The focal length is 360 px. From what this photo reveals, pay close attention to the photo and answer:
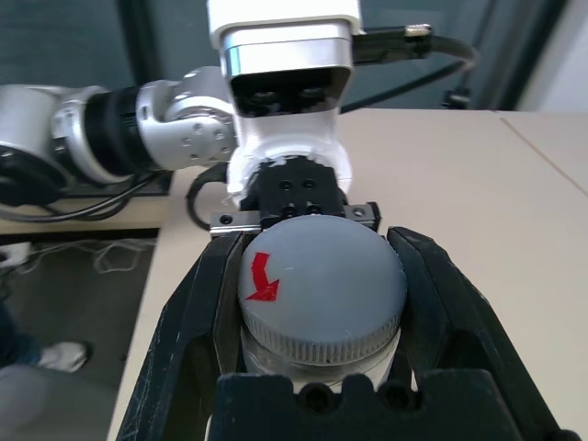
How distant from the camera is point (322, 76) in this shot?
0.153 m

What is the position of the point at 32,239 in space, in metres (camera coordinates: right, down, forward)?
(-0.964, 0.073, 1.354)

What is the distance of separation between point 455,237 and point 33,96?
443 millimetres

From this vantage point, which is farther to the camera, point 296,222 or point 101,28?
point 101,28

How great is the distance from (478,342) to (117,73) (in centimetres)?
158.9

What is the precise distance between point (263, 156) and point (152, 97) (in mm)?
98

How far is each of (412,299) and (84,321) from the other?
4.259 feet

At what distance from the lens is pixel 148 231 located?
4.670 feet

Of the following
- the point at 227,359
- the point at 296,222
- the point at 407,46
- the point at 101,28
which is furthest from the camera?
the point at 101,28

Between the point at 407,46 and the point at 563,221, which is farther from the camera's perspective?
the point at 563,221

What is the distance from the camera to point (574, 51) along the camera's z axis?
4.093 feet

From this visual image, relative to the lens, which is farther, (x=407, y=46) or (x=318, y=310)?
(x=407, y=46)

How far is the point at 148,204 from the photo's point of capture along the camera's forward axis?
143.4cm

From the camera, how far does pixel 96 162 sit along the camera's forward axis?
10.56 inches

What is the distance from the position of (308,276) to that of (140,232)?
1440 mm

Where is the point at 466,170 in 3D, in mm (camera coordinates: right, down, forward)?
(278, -77, 558)

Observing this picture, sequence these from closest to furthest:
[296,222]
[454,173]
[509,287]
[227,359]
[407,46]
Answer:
1. [227,359]
2. [296,222]
3. [407,46]
4. [509,287]
5. [454,173]

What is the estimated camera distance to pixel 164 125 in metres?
0.241

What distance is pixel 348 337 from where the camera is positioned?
92 millimetres

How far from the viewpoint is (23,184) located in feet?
0.875

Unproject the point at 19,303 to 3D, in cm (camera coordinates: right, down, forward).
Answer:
(-89.4, 27.9, 119.5)

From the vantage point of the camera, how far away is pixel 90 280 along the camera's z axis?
50.34 inches

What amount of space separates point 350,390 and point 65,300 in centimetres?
139.9
